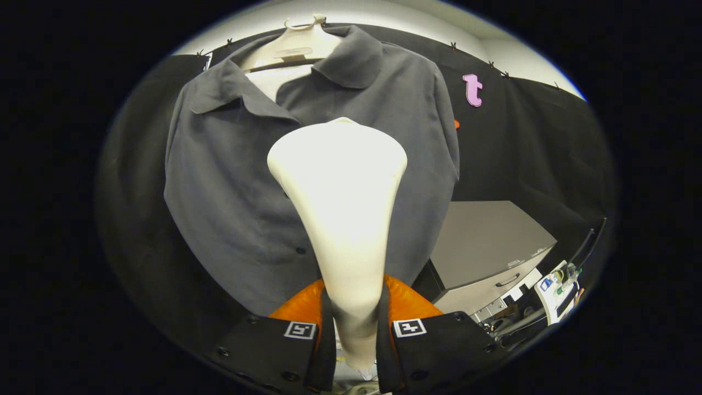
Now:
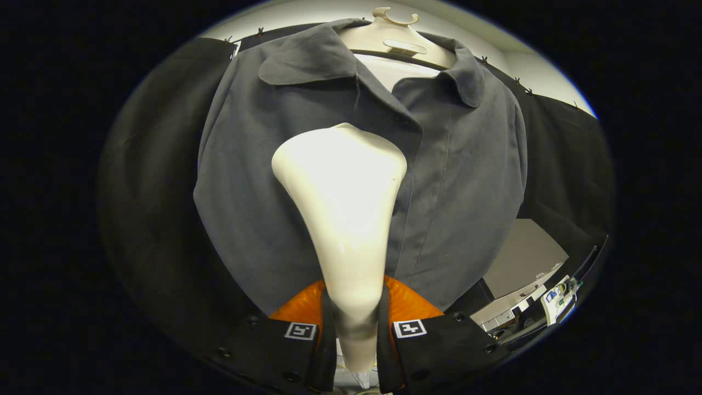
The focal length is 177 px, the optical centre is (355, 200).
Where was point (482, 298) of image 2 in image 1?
[438, 287]
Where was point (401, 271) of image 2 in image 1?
hidden
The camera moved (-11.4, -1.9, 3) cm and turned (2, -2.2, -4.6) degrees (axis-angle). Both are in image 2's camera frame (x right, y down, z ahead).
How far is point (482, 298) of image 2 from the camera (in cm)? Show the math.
Match in image 1: (438, 287)
Lens distortion: too large to triangulate
Estimated depth ≈ 23.9 cm
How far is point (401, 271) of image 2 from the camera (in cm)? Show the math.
Match in image 1: hidden, so can't triangulate
Estimated depth ≈ 21.1 cm
